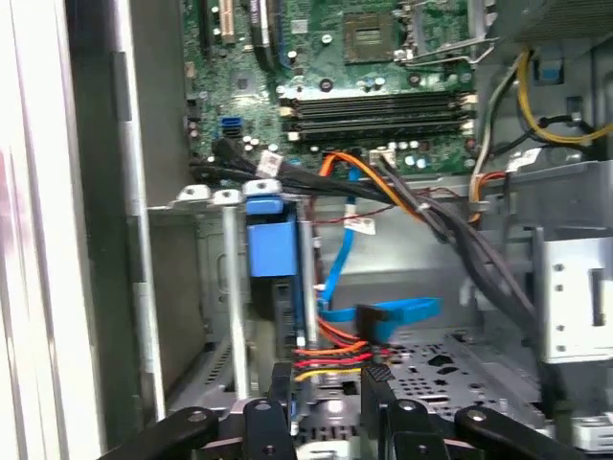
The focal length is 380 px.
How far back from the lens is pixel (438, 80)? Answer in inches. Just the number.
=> 12.7
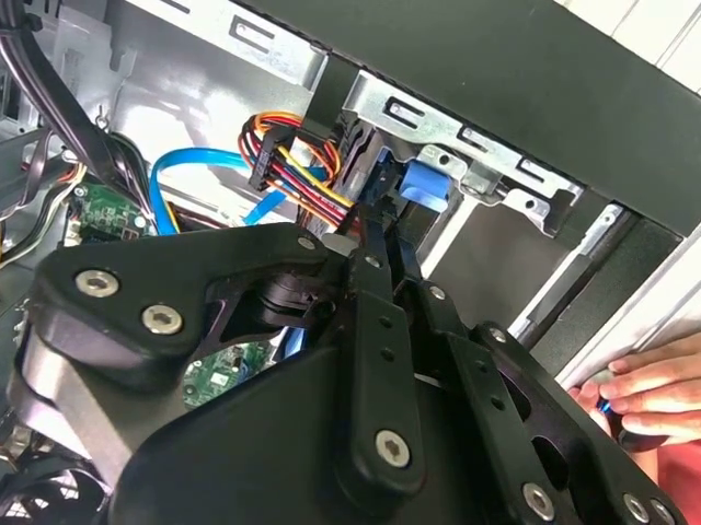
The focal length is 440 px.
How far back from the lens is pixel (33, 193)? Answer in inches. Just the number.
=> 8.9
